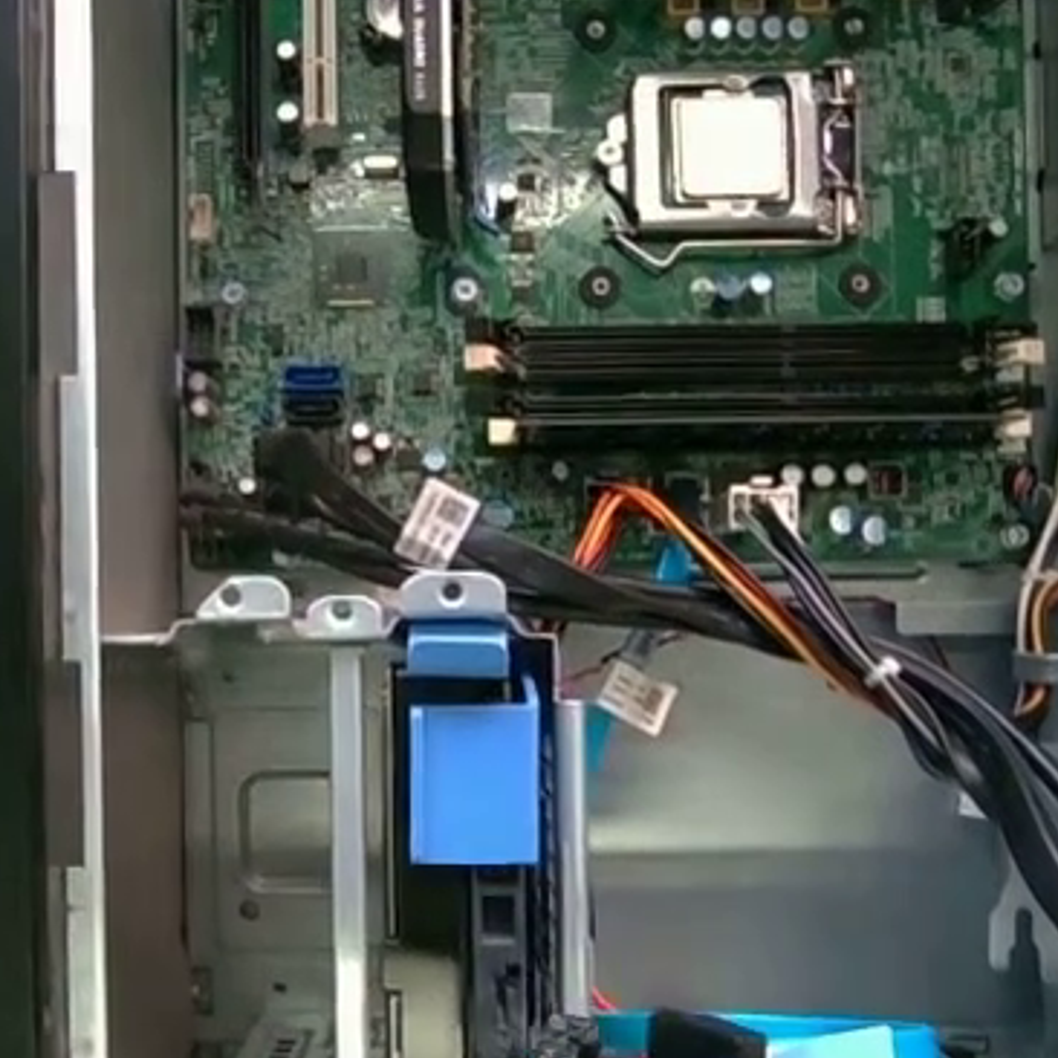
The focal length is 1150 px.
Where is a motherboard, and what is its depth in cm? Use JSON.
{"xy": [565, 215], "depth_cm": 32.7}
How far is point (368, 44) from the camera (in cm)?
32.3
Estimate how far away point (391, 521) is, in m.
0.262
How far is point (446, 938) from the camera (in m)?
0.192
